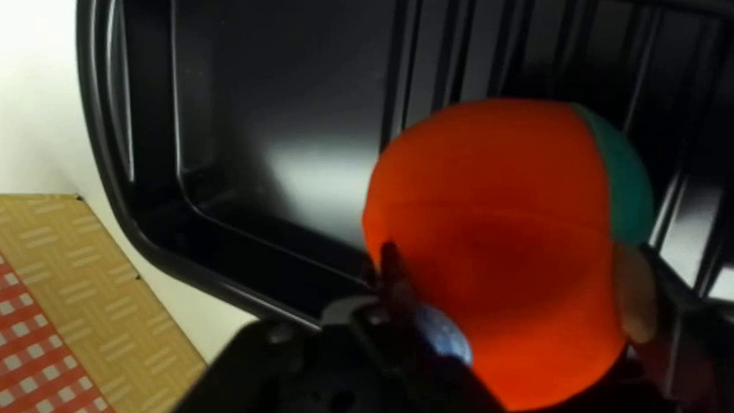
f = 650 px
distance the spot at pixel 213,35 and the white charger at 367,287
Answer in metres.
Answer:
White charger not visible.
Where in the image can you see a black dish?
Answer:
299,46
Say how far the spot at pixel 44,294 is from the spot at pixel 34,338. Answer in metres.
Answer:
0.023 m.
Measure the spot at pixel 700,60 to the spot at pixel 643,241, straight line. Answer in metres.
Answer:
0.051 m.
